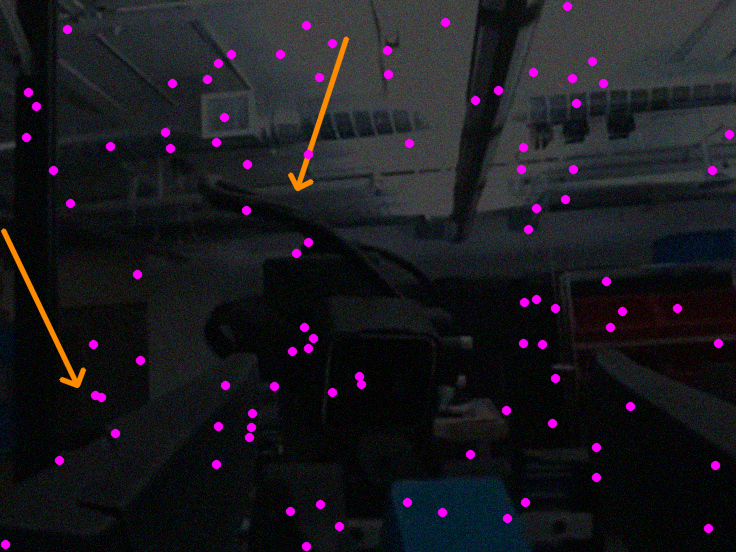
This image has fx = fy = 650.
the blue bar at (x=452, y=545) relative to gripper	1.0cm to the right; 5.8cm down; 2.2cm forward
